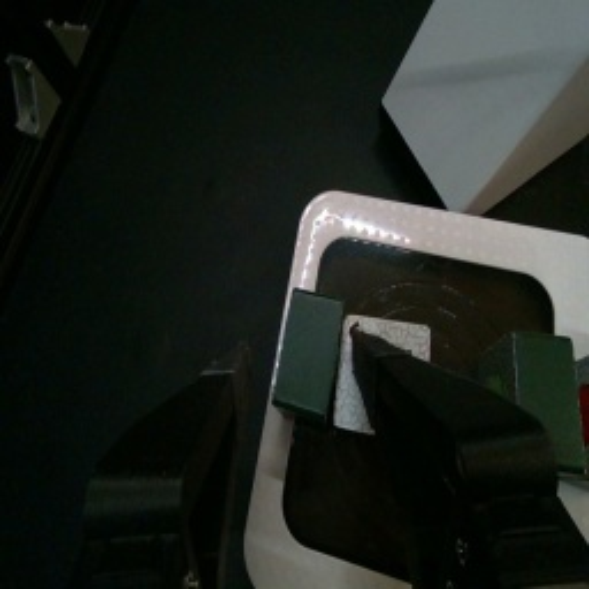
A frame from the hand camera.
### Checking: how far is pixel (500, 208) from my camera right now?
0.224 m

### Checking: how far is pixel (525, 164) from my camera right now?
0.204 m

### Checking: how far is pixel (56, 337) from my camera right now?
0.234 m

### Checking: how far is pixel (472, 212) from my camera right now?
0.216 m

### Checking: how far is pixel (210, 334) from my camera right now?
0.223 m

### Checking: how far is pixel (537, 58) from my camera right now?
0.166 m

